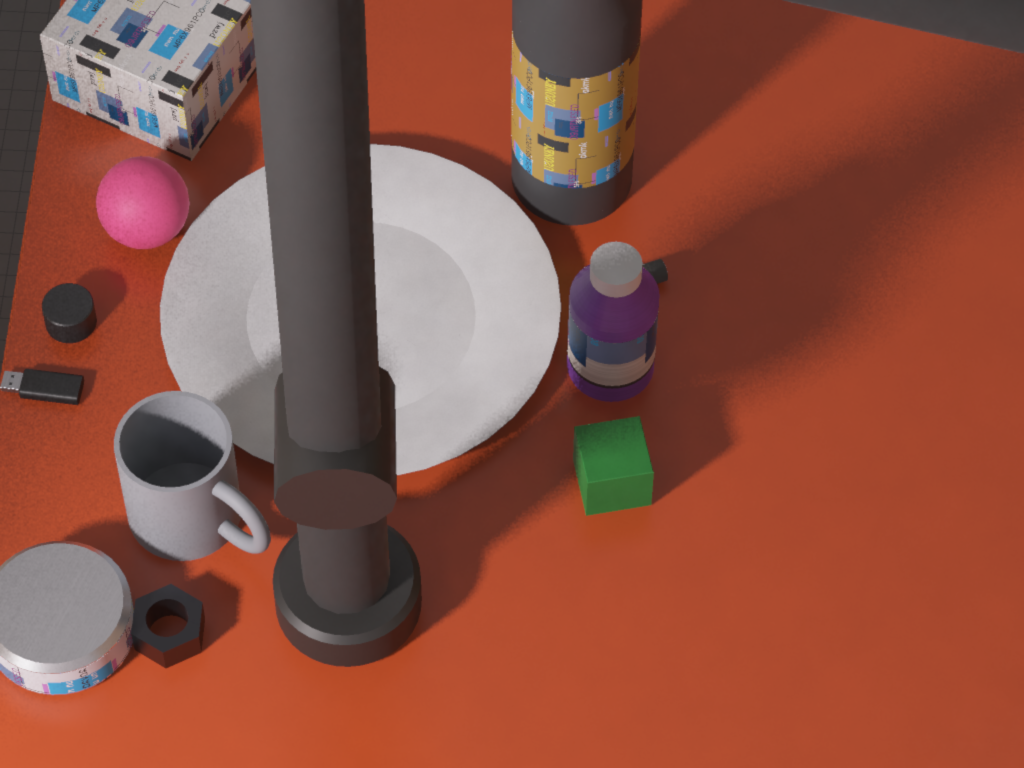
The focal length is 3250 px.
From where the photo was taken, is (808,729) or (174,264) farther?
(174,264)

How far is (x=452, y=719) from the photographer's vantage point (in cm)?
183.7

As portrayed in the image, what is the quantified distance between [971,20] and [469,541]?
599 mm

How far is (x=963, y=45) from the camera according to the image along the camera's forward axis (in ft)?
6.865

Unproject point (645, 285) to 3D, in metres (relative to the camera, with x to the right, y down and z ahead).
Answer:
(0.078, -0.057, 1.885)

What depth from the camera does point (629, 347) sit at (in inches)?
74.82

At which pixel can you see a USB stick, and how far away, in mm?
[44, 386], 1943 mm

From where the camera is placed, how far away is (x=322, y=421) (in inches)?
65.21

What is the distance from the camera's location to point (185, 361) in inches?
76.64

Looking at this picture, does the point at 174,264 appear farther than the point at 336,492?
Yes

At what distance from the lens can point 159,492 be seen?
1.824 m

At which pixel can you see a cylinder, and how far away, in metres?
(69,313), 1.957 metres

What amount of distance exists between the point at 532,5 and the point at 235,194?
257mm

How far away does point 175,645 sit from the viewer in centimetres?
183.9

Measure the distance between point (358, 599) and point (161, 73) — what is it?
0.378m

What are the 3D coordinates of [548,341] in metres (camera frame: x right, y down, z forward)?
(0.022, -0.026, 1.954)

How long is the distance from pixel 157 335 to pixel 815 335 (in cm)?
40.0

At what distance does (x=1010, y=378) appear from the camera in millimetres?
1959

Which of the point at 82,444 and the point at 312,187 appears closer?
the point at 312,187
